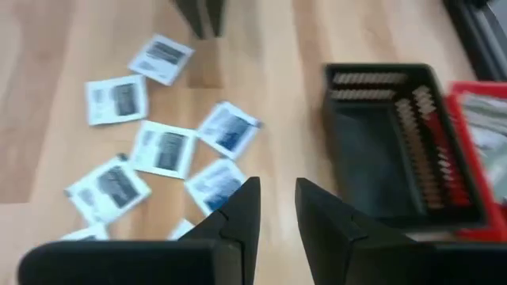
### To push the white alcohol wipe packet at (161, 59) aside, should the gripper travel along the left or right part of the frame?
left

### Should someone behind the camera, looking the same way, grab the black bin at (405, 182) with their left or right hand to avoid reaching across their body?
right

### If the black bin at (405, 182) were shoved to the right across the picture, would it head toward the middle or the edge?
the edge

